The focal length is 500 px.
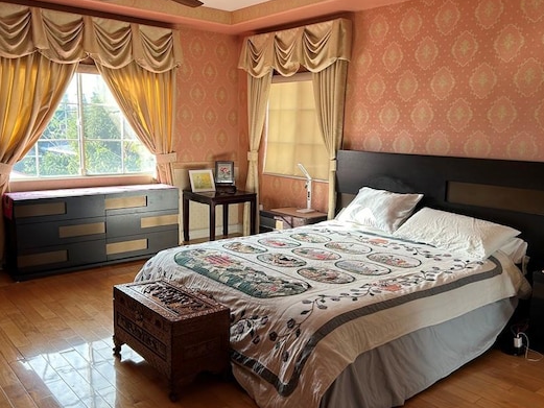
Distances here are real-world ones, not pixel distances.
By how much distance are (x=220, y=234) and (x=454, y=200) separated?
3.06 metres

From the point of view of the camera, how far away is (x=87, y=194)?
4.73 metres

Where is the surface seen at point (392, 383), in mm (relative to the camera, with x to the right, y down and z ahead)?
(604, 904, 2532)

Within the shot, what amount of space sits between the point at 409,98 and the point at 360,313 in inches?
97.5

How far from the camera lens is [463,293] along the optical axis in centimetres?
298

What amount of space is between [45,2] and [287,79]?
2472mm

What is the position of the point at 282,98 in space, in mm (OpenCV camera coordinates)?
(116, -1173, 5612)

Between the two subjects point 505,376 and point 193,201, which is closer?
point 505,376

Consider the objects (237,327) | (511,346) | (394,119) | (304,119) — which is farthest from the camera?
(304,119)

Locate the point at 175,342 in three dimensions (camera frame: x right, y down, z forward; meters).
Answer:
(-0.49, 0.70, 2.54)

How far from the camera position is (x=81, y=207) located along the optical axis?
4.69 m

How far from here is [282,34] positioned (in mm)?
5296

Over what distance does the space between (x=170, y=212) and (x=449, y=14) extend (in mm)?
3229

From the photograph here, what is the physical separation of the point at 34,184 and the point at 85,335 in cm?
213

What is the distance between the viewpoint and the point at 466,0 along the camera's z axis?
3.89 meters

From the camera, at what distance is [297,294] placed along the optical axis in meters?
2.68

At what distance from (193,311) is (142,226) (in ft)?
8.80

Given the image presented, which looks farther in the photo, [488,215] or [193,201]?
[193,201]

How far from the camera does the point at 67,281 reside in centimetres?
452

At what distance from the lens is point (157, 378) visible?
2825 mm

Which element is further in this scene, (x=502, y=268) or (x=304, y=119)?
(x=304, y=119)

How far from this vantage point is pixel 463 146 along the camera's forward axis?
13.1ft

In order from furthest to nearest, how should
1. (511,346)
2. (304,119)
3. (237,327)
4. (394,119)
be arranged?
1. (304,119)
2. (394,119)
3. (511,346)
4. (237,327)
